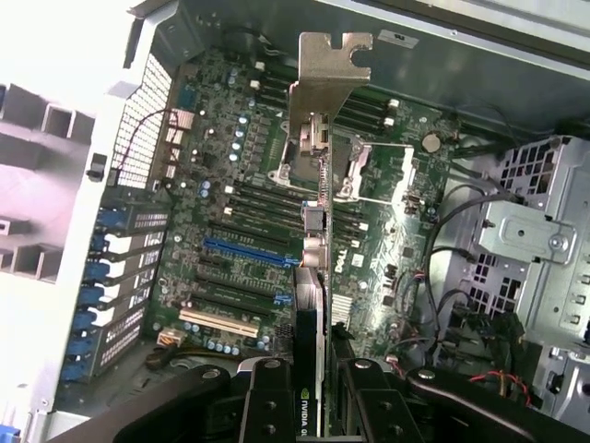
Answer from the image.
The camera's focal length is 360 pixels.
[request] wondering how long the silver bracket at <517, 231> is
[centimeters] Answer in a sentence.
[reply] Measured end to end, the silver bracket at <517, 231> is approximately 8.6 centimeters.
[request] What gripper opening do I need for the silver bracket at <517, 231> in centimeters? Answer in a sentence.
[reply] To fit around the silver bracket at <517, 231>, the fingers should spread 4.8 centimeters.
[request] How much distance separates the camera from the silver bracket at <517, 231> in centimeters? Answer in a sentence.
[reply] The depth of the silver bracket at <517, 231> is 32.6 centimeters.
